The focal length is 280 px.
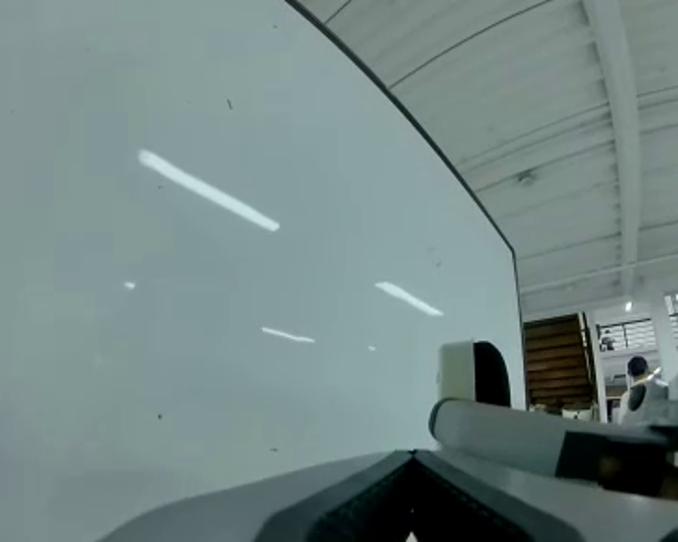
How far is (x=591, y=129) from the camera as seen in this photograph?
136.3 centimetres

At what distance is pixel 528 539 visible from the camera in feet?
0.115

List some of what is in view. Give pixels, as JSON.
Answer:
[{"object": "board", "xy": [94, 332]}]

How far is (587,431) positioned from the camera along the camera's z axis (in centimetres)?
7.2

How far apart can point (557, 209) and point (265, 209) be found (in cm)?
266.5

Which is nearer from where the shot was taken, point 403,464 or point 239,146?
point 403,464

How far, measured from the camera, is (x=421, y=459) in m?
0.083

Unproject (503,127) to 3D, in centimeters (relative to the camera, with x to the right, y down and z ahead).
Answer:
(105.9, -103.7, 165.0)

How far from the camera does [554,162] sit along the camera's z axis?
1692 millimetres

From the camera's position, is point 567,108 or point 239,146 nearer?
point 239,146

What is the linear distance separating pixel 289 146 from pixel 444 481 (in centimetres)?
26.1

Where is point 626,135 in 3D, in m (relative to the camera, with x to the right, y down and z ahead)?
(1.842, -1.058, 1.236)

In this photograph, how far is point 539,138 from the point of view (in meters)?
1.605

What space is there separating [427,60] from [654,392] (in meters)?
1.923

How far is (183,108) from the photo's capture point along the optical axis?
19.1cm

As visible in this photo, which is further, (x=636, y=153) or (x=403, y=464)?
(x=636, y=153)

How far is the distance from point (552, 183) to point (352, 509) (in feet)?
8.384

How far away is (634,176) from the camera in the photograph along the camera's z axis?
1.408 meters
